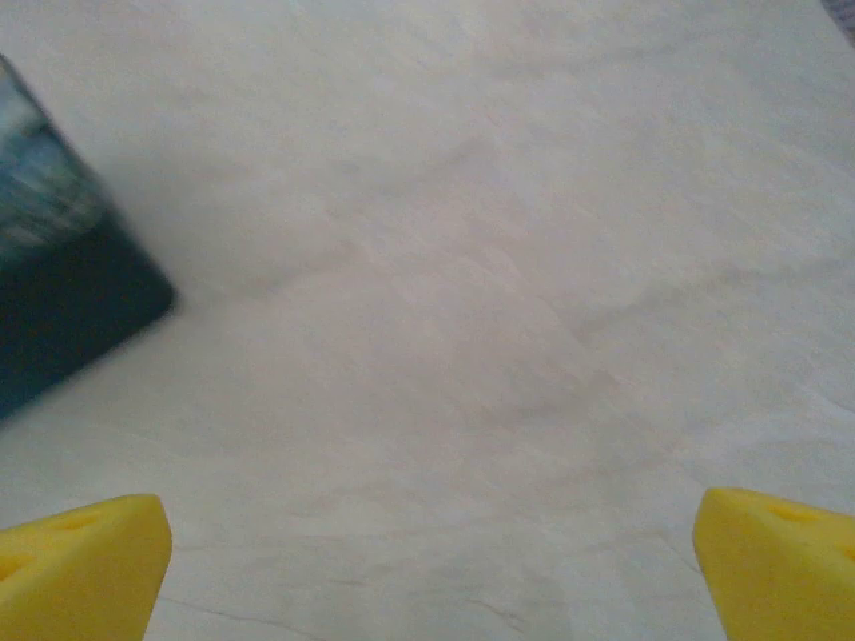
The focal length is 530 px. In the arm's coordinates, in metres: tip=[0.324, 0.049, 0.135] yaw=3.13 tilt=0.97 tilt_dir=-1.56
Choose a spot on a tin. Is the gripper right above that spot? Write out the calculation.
Tin: at (54, 294)
Going straight down, the gripper lands at: (438, 570)
Offset right in the picture ≈ -0.149 m
Offset up in the picture ≈ 0.095 m
Picture right, in the arm's axes = (cos(yaw), sin(yaw)) = (cos(3.13), sin(3.13)) = (-1.000, 0.012)
Picture up, in the arm's axes = (-sin(yaw), cos(yaw)) = (-0.012, -1.000)
Move = offset right × picture right + offset up × picture up = -0.149 × (-1.000, 0.012) + 0.095 × (-0.012, -1.000) = (0.148, -0.097) m
New position = tip + move = (0.324, 0.049) + (0.148, -0.097) = (0.472, -0.048) m
Length of the move = √(0.148² + (-0.097)²) = 0.177 m
Lined up (within 0.02 m)? 0.177 ≥ 0.02, so no
